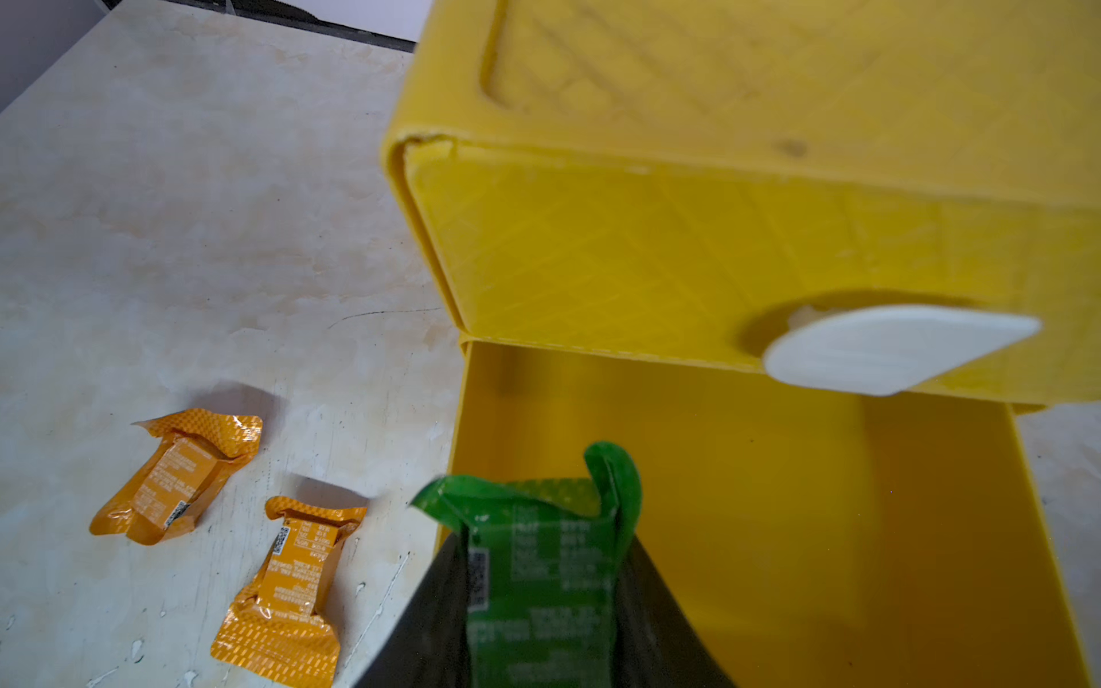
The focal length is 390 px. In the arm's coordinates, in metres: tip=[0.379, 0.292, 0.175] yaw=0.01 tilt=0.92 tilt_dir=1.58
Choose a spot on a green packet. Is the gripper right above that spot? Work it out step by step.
Green packet: at (545, 534)
Where the gripper would land: (539, 551)
Error right in the image ≈ 0.002 m
Error up in the image ≈ 0.004 m
Image right, in the arm's axes = (cos(yaw), sin(yaw)) = (cos(0.01), sin(0.01)) = (1.000, 0.010)
Image up, in the arm's axes = (-sin(yaw), cos(yaw)) = (-0.010, 1.000)
Move = error right * image right + error up * image up = 0.002 * (1.000, 0.010) + 0.004 * (-0.010, 1.000) = (0.002, 0.004) m
Goal = tip + move = (0.379, 0.292) + (0.002, 0.004) = (0.381, 0.296) m
Distance to move = sqrt(0.002^2 + 0.004^2) = 0.004 m
Lined up (within 0.02 m)? 0.004 < 0.02, so yes
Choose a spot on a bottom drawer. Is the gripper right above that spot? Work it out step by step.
Bottom drawer: at (843, 536)
Where the gripper would land: (539, 551)
Error right in the image ≈ 0.133 m
Error up in the image ≈ 0.004 m
Image right, in the arm's axes = (cos(yaw), sin(yaw)) = (cos(0.01), sin(0.01)) = (1.000, 0.010)
Image up, in the arm's axes = (-sin(yaw), cos(yaw)) = (-0.010, 1.000)
Move = error right * image right + error up * image up = 0.133 * (1.000, 0.010) + 0.004 * (-0.010, 1.000) = (0.133, 0.005) m
Goal = tip + move = (0.379, 0.292) + (0.133, 0.005) = (0.512, 0.297) m
Distance to move = sqrt(0.133^2 + 0.005^2) = 0.133 m
Lined up (within 0.02 m)? 0.133 >= 0.02, so no
